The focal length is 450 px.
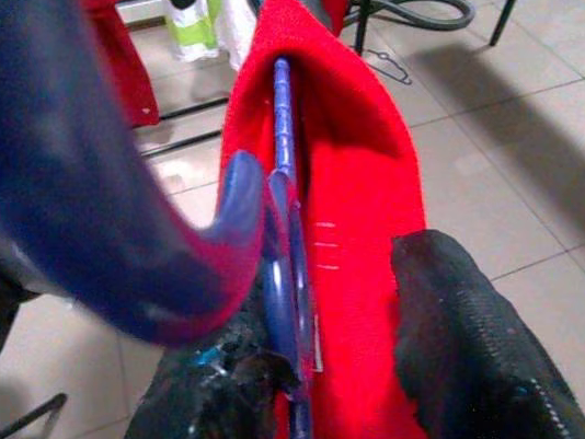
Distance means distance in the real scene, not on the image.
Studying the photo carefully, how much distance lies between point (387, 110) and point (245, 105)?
4.1 cm

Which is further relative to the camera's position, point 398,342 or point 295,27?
point 295,27

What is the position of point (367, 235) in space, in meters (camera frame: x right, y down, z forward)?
(0.022, 0.005, 0.127)

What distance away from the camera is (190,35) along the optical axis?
119.7 cm

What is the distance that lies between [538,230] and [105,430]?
3.574 feet

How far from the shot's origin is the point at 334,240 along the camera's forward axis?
13.0 centimetres

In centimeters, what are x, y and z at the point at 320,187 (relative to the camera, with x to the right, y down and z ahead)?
(0.9, -1.0, 13.6)

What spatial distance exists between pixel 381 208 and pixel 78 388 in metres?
0.97

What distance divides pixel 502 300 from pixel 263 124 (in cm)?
8.7

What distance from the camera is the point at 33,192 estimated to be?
54 millimetres

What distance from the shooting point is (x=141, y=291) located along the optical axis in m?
0.06

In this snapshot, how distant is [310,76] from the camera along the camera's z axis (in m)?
0.12

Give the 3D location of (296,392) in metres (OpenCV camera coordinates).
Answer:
(0.001, 0.030, 0.075)

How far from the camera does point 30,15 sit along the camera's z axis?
5.5cm

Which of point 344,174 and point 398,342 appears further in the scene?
point 344,174

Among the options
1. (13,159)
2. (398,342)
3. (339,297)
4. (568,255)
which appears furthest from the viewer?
(568,255)

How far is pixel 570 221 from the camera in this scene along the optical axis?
109.8cm

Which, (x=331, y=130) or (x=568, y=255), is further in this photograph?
(x=568, y=255)

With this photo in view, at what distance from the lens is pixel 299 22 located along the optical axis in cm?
12.5

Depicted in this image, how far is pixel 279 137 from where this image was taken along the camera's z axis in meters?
0.11

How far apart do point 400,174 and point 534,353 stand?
75mm

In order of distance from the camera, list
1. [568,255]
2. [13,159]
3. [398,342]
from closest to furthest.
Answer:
1. [13,159]
2. [398,342]
3. [568,255]
